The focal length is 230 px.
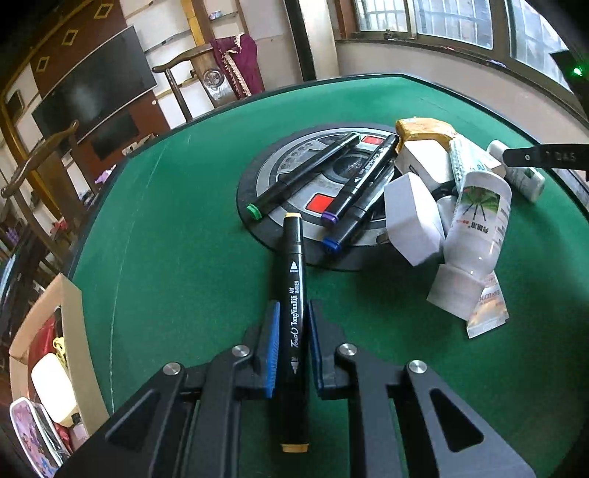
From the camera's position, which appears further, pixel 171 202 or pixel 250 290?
pixel 171 202

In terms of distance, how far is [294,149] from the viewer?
0.25 m

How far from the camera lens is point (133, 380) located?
0.11m

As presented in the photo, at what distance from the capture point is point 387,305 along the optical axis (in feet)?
0.40

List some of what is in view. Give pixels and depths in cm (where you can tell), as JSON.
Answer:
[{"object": "green felt table", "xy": [166, 239], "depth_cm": 19.7}, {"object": "white box", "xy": [412, 217], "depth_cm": 10.3}, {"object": "cardboard box", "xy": [70, 331]}]

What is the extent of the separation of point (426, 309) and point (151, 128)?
2289mm

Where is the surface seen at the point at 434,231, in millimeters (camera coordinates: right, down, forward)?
(75, -9, 103)

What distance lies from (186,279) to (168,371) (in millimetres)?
110

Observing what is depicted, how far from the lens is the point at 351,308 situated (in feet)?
0.41

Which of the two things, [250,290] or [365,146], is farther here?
[365,146]

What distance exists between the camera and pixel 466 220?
0.295 feet

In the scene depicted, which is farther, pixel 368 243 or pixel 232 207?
pixel 232 207

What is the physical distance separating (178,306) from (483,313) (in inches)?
8.13

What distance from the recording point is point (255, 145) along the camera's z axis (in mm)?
279

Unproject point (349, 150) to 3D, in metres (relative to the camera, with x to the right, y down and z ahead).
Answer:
(0.058, -0.103, 0.217)

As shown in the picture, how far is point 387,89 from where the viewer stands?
0.38 m

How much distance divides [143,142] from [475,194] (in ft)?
7.21

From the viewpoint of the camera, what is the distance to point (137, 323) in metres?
0.14
